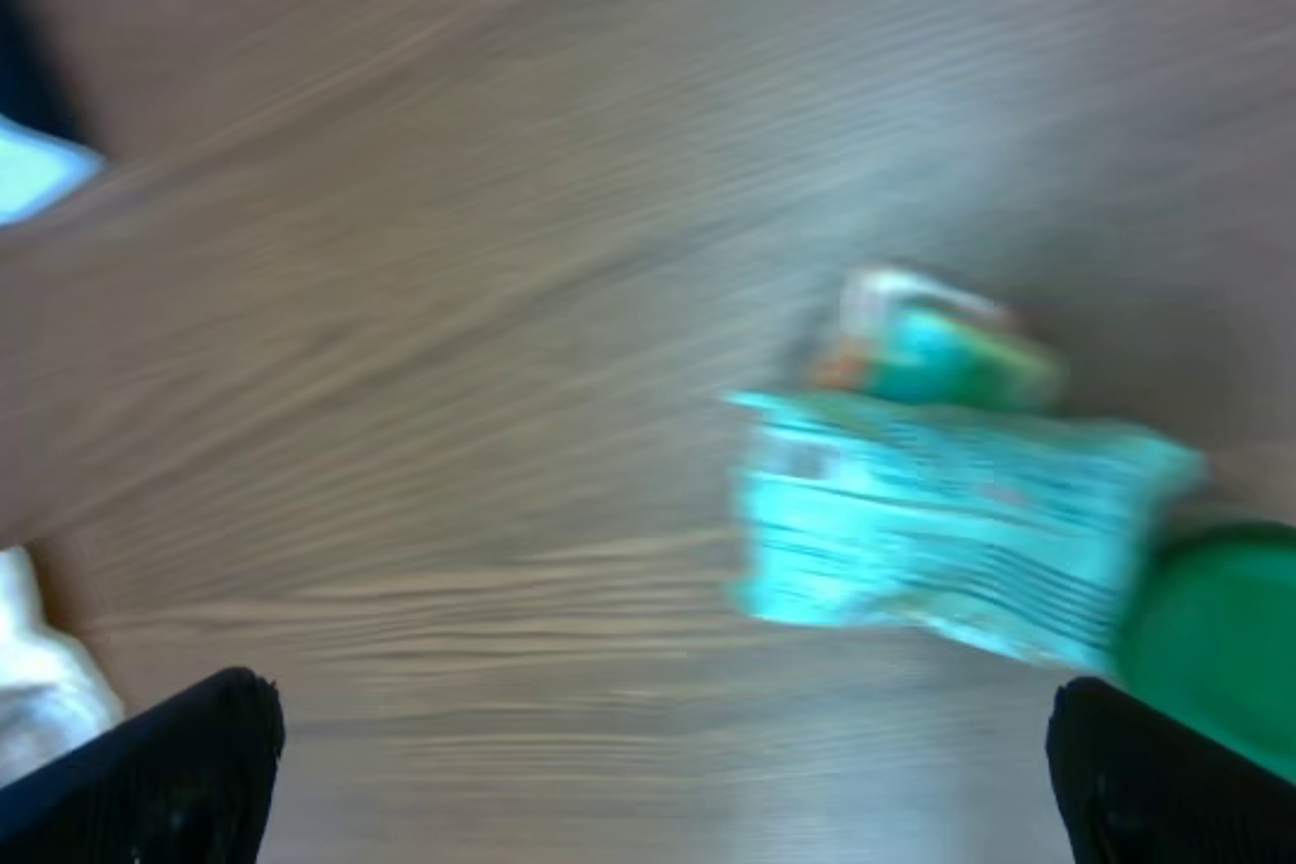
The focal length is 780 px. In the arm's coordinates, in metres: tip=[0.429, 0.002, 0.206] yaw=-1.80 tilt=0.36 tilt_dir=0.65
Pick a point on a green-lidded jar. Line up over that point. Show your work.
Green-lidded jar: pixel (1270, 649)
Spot straight below the gripper: (821, 446)
Offset right in the picture ≈ 0.115 m
Offset up in the picture ≈ -0.039 m
Picture right, in the arm's axes = (cos(yaw), sin(yaw)) = (cos(-1.80), sin(-1.80)) = (-0.227, -0.974)
Picture up, in the arm's axes = (-sin(yaw), cos(yaw)) = (0.974, -0.227)
Move = offset right · picture right + offset up · picture up = 0.115 · (-0.227, -0.974) + (-0.039) · (0.974, -0.227) = (-0.064, -0.103) m
Goal = tip + move = (0.429, 0.002) + (-0.064, -0.103) = (0.365, -0.101) m
Distance to move = √((-0.064)² + (-0.103)²) = 0.121 m
Lined up to begin with (within 0.02 m)? 0.121 ≥ 0.02, so no
